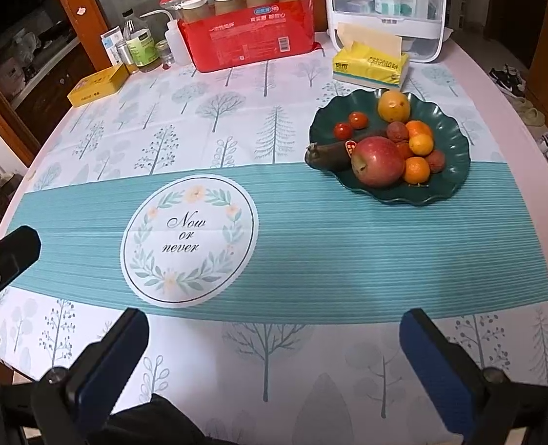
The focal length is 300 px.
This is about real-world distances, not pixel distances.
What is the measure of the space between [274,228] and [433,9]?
55.9cm

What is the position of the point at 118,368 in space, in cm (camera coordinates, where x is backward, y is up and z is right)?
(-8.2, -4.9, -5.3)

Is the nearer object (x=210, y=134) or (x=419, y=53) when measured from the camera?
(x=210, y=134)

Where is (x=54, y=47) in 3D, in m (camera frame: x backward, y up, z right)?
(-1.262, 1.122, -1.398)

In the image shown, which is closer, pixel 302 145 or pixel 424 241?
pixel 424 241

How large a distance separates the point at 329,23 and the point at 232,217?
18.68 inches

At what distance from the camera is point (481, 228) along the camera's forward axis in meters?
0.323

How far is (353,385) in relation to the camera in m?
0.260

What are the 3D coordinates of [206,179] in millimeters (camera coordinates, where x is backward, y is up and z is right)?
(-441, 66, -103)

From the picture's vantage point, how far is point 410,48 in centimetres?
54.2

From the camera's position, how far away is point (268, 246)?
36.2 centimetres

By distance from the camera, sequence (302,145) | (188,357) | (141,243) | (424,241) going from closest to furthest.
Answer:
1. (188,357)
2. (424,241)
3. (141,243)
4. (302,145)

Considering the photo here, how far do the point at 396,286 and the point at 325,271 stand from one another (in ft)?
0.274

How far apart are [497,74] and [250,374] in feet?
8.288

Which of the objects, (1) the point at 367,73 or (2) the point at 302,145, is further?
(1) the point at 367,73

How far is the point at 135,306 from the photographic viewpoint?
343 mm

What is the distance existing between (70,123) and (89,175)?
12.53 inches

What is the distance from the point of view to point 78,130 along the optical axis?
0.624 metres

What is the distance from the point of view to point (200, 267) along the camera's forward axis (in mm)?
360

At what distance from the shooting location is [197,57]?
59.3 centimetres

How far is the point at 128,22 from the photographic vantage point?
1.959ft

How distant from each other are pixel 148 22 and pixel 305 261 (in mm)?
766

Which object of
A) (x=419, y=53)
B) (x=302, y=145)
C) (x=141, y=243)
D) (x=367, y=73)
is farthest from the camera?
(x=419, y=53)
